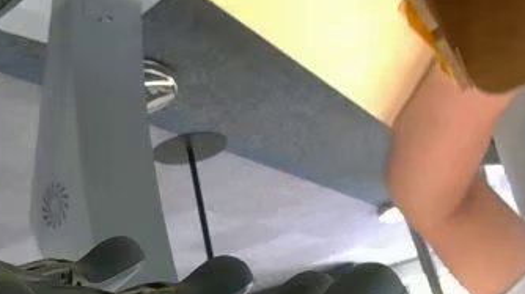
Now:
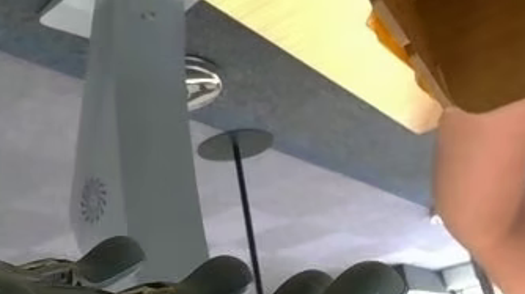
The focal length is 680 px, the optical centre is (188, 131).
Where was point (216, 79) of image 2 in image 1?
[171, 82]
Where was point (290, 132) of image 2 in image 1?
[243, 135]
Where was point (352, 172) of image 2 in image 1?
[303, 172]
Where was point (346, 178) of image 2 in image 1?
[297, 179]
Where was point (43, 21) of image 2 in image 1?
out of view
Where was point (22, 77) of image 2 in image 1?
out of view
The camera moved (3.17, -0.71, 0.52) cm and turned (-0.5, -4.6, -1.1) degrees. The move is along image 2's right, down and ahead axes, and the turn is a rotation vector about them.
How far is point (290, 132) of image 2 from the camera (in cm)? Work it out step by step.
Same point in image 1: (243, 135)
Lens distortion: small
Corrected for the turn = (243, 135) rotated by (0.5, 4.6, 1.1) degrees = (298, 131)
Shift in x = 298 - 290 = 8 px, too small to triangulate
Depth by eye: about 259.7 cm
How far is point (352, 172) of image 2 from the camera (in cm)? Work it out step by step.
Same point in image 1: (303, 172)
Lens distortion: small
Corrected for the turn = (303, 172) rotated by (0.5, 4.6, 1.1) degrees = (359, 169)
Shift in x = 359 - 352 = 7 px, too small to triangulate
Depth by eye: about 310.2 cm
